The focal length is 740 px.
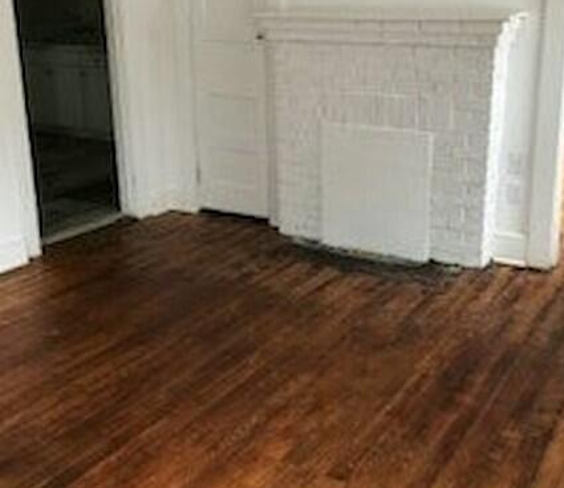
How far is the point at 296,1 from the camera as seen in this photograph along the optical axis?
172 inches

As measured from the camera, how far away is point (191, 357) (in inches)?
124

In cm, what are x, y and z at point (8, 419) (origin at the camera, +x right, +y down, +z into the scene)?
(-98, 63, 272)

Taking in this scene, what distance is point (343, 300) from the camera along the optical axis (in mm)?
3665

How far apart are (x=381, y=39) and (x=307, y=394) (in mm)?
2001

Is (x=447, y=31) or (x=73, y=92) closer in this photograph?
(x=447, y=31)

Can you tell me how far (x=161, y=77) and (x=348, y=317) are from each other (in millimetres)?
2419

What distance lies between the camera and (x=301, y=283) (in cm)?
391

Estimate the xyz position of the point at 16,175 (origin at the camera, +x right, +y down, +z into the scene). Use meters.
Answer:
(-1.47, -0.38, 4.14)

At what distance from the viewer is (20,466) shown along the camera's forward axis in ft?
8.03

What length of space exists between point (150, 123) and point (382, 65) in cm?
182

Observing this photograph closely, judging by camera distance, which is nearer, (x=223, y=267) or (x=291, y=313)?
(x=291, y=313)

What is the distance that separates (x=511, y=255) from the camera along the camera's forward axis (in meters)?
4.05

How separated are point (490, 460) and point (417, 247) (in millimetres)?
1800

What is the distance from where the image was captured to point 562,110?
3.71 metres

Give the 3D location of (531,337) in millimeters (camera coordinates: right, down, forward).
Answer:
(1097, 411, 3221)

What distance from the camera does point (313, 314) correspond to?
11.5 feet

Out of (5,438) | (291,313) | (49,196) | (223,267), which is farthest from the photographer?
(49,196)

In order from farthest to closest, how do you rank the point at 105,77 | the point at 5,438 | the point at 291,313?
1. the point at 105,77
2. the point at 291,313
3. the point at 5,438

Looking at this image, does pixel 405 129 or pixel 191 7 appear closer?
pixel 405 129

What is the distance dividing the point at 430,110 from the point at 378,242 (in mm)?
797

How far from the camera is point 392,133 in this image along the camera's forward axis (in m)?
4.00

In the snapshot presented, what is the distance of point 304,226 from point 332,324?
1.19 meters
